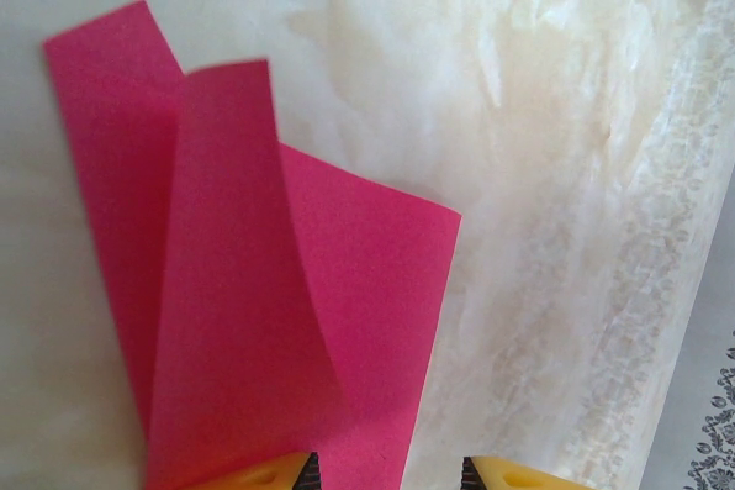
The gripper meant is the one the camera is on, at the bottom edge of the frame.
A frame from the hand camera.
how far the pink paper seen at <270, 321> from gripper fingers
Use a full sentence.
The separation between the fingertips and the pink paper seen at <270, 321> measures 39 mm.
